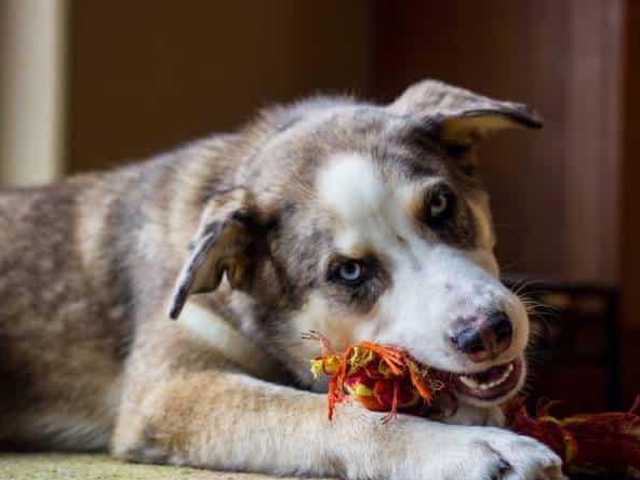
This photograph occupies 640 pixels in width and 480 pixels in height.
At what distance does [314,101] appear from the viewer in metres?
2.83

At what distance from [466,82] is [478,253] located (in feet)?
6.71

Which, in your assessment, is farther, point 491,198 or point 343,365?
point 491,198

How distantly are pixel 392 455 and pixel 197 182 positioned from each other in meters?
0.87

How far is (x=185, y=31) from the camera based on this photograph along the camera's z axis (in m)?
4.00

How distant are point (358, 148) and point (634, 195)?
1.68 meters

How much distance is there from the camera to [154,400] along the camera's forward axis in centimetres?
243

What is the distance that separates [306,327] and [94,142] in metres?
1.57

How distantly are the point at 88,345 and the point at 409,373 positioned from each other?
0.88 meters

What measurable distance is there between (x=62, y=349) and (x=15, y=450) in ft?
0.78

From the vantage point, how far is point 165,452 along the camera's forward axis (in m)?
2.39

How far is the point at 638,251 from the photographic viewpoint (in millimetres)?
3795

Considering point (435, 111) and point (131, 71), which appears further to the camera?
point (131, 71)

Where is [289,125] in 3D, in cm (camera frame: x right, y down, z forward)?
(-6, -24, 265)

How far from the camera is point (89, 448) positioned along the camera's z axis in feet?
8.98

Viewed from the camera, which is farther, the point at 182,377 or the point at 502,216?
the point at 502,216

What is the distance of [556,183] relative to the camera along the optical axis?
13.0 ft

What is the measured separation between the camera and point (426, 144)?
242 centimetres

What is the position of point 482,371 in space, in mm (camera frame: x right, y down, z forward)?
(265, 214, 2064)

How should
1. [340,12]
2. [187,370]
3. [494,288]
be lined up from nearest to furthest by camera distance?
[494,288] → [187,370] → [340,12]

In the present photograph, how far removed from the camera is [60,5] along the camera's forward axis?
3.57m

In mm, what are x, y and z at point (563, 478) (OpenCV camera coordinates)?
(388, 379, 2013)

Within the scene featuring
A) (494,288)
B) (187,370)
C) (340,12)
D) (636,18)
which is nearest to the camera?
(494,288)
